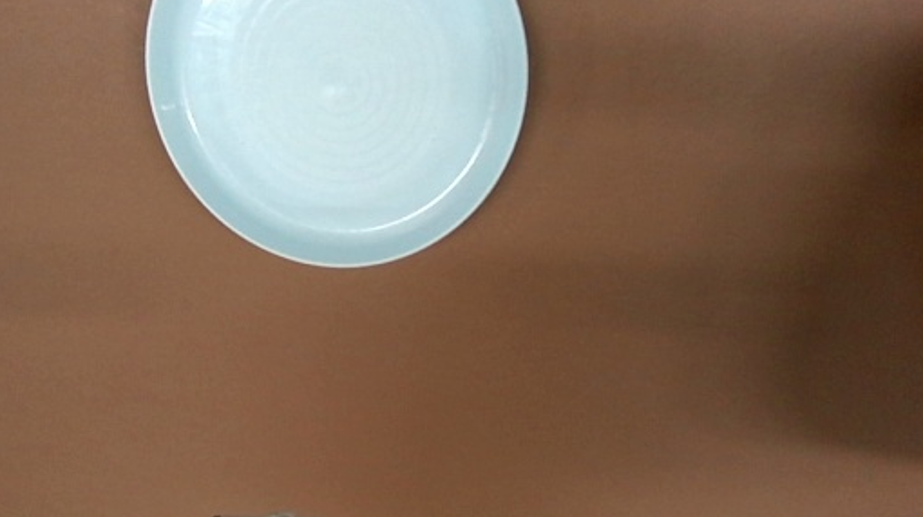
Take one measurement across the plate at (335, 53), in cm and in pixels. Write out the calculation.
Actual size ≈ 18.4 cm
Opposite edges: (149, 88), (525, 88)
Size in pixels = 525 - 149 = 376 px
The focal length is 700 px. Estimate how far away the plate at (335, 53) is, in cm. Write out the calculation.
Depth = focal length * actual size / size in pixels = 700 * 18.4 / 376 = 34.3 cm
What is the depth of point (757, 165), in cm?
36.6
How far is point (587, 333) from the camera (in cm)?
41.1
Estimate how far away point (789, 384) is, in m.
0.421
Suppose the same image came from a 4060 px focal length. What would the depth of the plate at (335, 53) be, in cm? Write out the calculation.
Depth = focal length * actual size / size in pixels = 4060 * 18.4 / 376 = 198.7 cm
